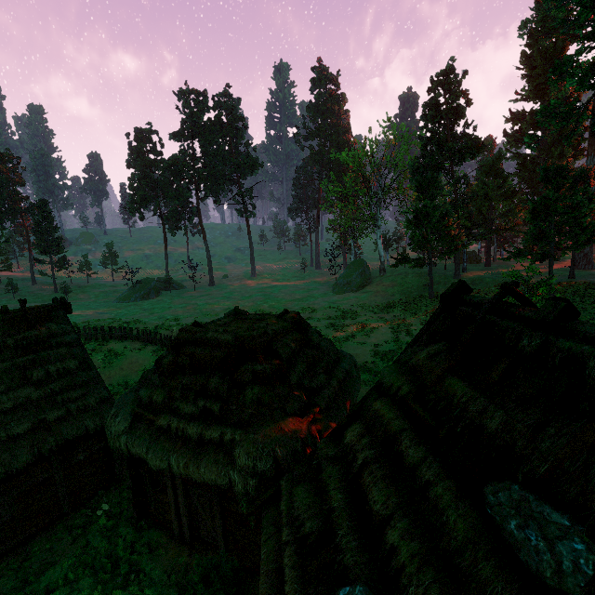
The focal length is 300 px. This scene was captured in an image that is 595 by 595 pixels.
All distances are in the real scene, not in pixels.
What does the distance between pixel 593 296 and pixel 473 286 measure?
10983mm

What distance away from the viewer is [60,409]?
38.0ft

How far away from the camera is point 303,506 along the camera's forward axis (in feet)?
16.9

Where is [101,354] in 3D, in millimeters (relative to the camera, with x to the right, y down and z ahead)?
(-16599, 4850, 25234)

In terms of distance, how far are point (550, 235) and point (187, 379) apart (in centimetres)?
2958

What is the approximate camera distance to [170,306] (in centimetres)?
4375

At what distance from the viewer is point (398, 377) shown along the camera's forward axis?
18.4ft

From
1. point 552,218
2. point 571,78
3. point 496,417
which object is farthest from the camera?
point 552,218

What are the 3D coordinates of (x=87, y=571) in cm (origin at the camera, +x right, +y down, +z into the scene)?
(-627, 818, 889)

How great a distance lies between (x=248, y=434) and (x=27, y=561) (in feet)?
33.0

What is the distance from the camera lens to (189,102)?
54.2 m

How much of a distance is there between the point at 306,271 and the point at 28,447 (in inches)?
2421

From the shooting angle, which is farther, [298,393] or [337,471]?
[298,393]

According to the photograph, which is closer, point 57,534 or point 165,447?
point 165,447

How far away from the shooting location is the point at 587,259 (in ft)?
122

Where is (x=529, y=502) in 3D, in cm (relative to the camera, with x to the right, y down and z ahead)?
(217, 192, 278)

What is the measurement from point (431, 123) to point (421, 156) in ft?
12.1

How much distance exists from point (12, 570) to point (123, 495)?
132 inches

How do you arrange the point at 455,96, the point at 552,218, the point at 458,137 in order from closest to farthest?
the point at 552,218 → the point at 455,96 → the point at 458,137

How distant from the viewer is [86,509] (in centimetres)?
1181

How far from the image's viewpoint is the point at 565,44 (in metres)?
44.3

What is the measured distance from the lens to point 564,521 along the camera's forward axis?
253 centimetres

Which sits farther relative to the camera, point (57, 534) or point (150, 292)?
point (150, 292)
